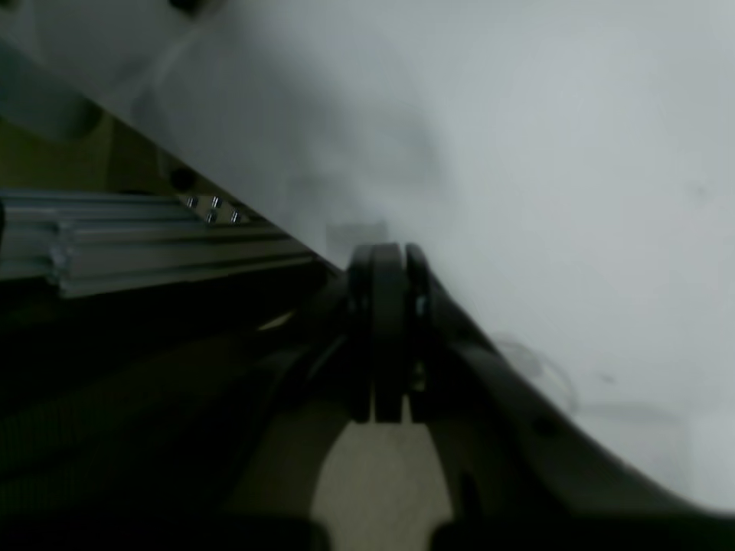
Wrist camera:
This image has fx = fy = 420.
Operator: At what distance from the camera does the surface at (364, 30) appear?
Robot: The camera is 26.3 cm from the surface at (364, 30).
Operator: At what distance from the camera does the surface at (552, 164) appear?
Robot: The camera is 20.8 cm from the surface at (552, 164).
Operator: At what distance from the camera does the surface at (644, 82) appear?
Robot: The camera is 18.3 cm from the surface at (644, 82).
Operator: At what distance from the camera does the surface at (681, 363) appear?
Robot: The camera is 18.4 cm from the surface at (681, 363).
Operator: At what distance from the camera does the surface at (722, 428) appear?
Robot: The camera is 17.7 cm from the surface at (722, 428).
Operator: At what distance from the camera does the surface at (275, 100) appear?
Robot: The camera is 30.8 cm from the surface at (275, 100).
